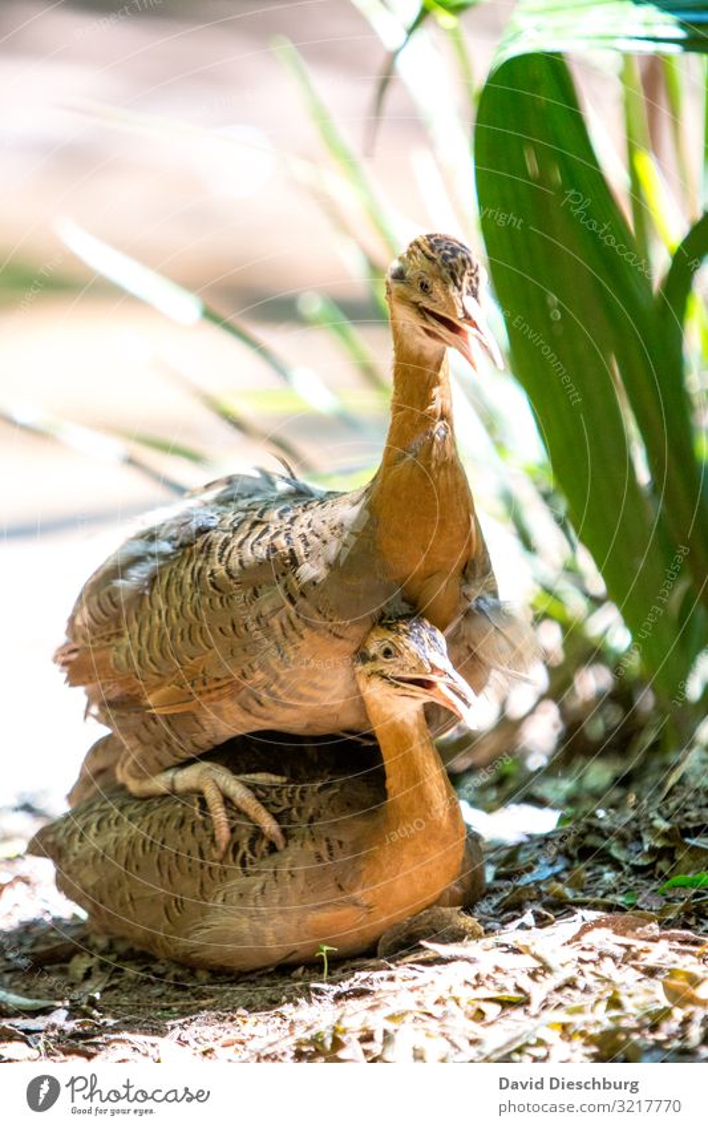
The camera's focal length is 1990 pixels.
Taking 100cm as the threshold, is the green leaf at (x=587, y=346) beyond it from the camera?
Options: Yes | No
No
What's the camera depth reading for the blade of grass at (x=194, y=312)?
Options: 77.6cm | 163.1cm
77.6cm
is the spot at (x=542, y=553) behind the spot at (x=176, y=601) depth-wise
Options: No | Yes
Yes
